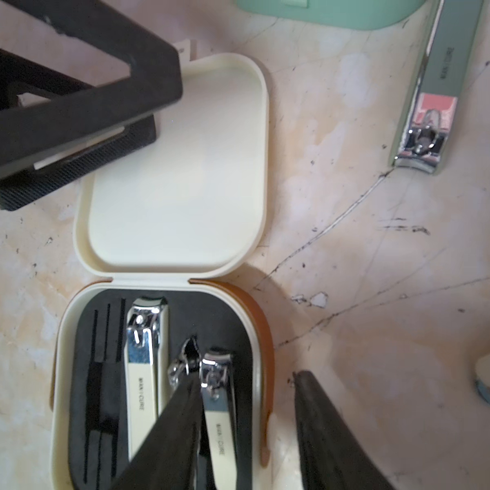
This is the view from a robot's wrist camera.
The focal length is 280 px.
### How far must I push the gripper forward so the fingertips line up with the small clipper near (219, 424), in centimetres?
That'd be 0.6 centimetres.

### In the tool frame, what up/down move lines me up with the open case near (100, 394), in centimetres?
Go 3.4 centimetres down.

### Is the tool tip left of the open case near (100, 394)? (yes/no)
no

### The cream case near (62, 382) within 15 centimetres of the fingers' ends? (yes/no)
yes

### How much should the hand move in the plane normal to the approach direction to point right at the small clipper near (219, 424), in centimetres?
Go 0.9 centimetres left and 2.2 centimetres down.

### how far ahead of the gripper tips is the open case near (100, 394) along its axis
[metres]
The open case near (100, 394) is 0.026 metres ahead.

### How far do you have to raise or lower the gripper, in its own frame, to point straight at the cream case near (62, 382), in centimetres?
Go 3.4 centimetres down.

